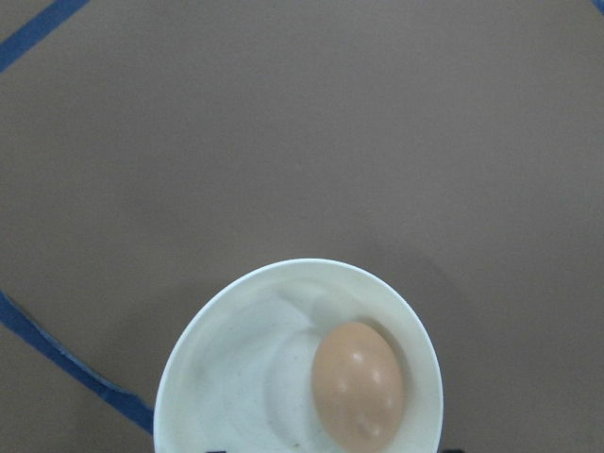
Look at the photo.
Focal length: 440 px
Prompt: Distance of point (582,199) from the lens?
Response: around 29.9 cm

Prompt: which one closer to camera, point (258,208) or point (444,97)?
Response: point (258,208)

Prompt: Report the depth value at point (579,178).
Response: around 30.0 cm

